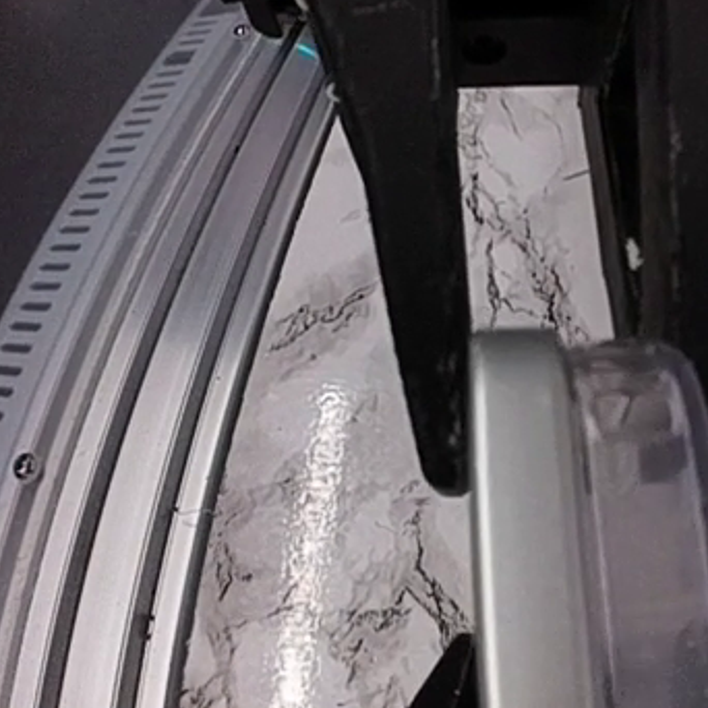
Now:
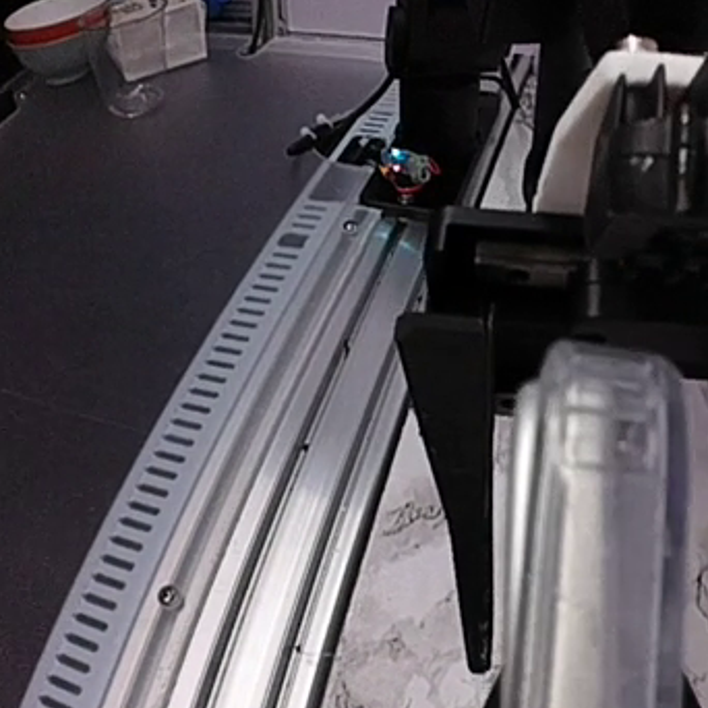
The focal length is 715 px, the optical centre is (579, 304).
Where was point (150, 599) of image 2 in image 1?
[8, 476]
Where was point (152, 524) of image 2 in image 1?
[13, 387]
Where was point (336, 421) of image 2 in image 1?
[219, 229]
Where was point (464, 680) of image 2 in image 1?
[381, 521]
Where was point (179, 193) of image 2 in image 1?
[62, 44]
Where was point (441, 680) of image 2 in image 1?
[349, 526]
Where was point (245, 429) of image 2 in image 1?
[116, 258]
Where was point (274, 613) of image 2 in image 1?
[144, 468]
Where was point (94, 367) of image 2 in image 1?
out of view
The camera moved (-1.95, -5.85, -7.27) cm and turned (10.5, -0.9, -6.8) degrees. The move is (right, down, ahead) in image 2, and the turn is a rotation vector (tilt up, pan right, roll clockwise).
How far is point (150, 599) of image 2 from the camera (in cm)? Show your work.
Match in image 1: (8, 476)
Lens distortion: too large to triangulate
Estimated depth ≈ 25.8 cm
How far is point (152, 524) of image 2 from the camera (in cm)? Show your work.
Match in image 1: (13, 387)
Lens distortion: too large to triangulate
Estimated depth ≈ 28.5 cm
